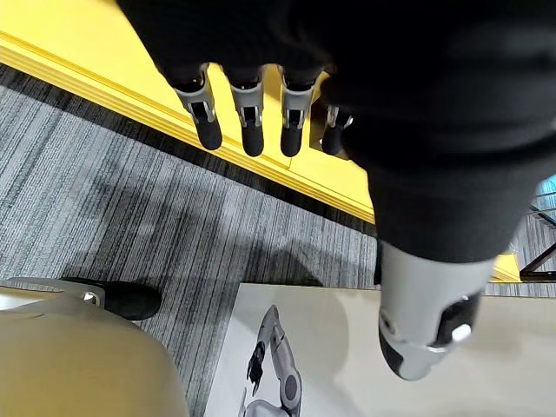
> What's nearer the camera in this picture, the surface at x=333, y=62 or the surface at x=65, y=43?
surface at x=333, y=62
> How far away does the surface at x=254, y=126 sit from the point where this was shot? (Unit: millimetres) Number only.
159
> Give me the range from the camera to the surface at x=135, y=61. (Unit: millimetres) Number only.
376
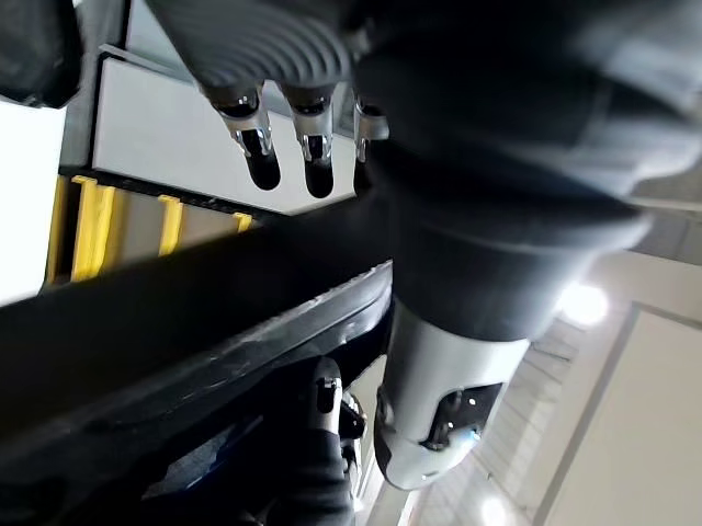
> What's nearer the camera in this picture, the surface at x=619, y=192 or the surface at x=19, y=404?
surface at x=619, y=192
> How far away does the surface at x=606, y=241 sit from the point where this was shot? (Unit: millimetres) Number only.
55
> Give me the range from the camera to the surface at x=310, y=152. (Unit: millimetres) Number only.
183
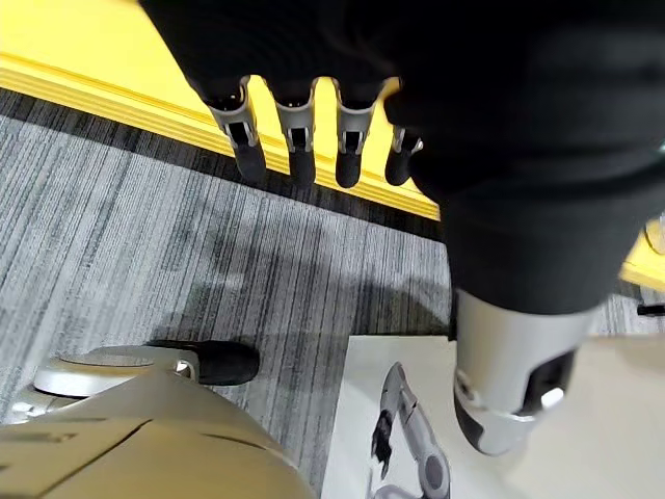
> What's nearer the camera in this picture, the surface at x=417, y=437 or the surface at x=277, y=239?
surface at x=417, y=437
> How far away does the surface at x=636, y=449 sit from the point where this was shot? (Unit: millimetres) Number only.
159
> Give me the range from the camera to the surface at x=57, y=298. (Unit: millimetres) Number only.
445
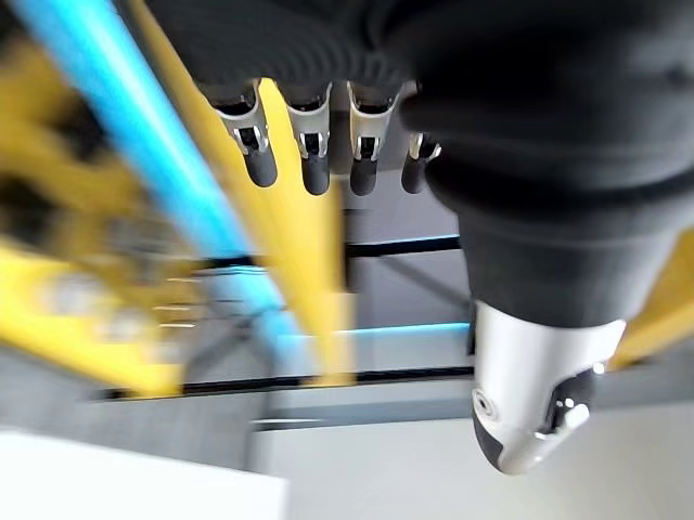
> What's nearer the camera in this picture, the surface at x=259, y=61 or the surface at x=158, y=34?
surface at x=259, y=61
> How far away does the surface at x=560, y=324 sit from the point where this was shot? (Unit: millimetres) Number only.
72
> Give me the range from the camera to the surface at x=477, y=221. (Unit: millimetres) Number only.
62
